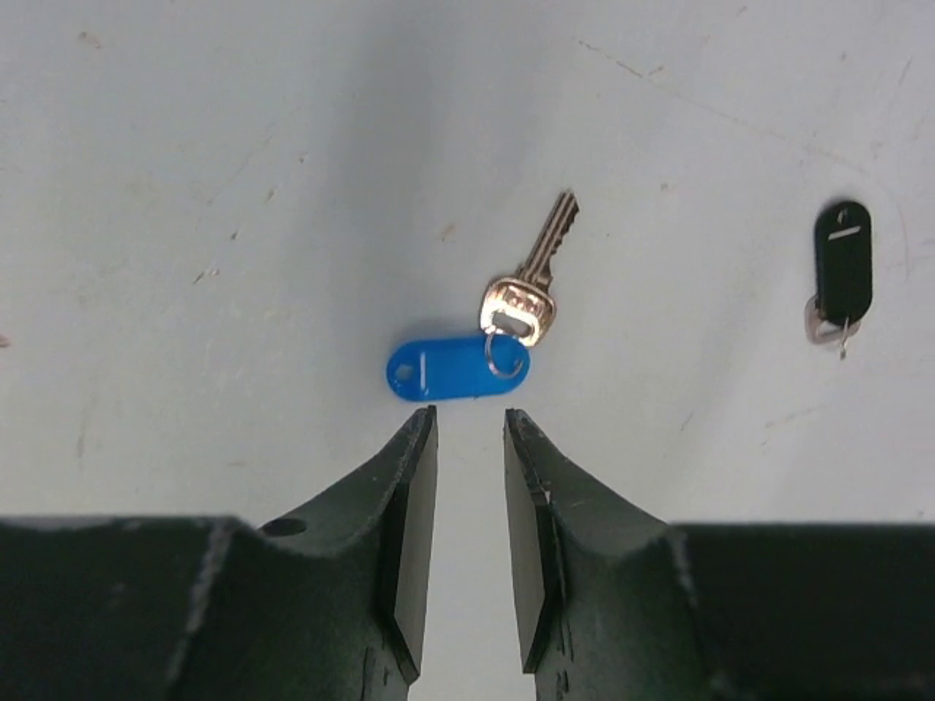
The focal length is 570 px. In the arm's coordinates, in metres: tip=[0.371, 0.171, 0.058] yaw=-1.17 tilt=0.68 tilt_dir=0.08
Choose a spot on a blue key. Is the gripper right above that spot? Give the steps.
Blue key: at (465, 365)
Going straight down, the gripper lands at: (438, 373)
Gap right in the image ≈ 0.009 m
Gap up in the image ≈ 0.003 m
Image right, in the arm's axes = (cos(yaw), sin(yaw)) = (cos(-1.17), sin(-1.17)) = (0.390, -0.921)
Image up, in the arm's axes = (-sin(yaw), cos(yaw)) = (0.921, 0.390)
Move = gap right · image right + gap up · image up = 0.009 · (0.390, -0.921) + 0.003 · (0.921, 0.390) = (0.006, -0.007) m
New position = tip + move = (0.371, 0.171) + (0.006, -0.007) = (0.377, 0.164) m
Length of the move = √(0.006² + (-0.007)²) = 0.009 m
Lined up (within 0.02 m)? 0.009 < 0.02, so yes
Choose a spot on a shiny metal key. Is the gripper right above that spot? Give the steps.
Shiny metal key: at (517, 307)
Going straight down, the gripper lands at: (438, 373)
Gap right in the image ≈ 0.029 m
Gap up in the image ≈ 0.020 m
Image right, in the arm's axes = (cos(yaw), sin(yaw)) = (cos(-1.17), sin(-1.17)) = (0.390, -0.921)
Image up, in the arm's axes = (-sin(yaw), cos(yaw)) = (0.921, 0.390)
Move = gap right · image right + gap up · image up = 0.029 · (0.390, -0.921) + 0.020 · (0.921, 0.390) = (0.030, -0.019) m
New position = tip + move = (0.371, 0.171) + (0.030, -0.019) = (0.401, 0.152) m
Length of the move = √(0.030² + (-0.019)²) = 0.036 m
Lined up (within 0.02 m)? 0.036 ≥ 0.02, so no
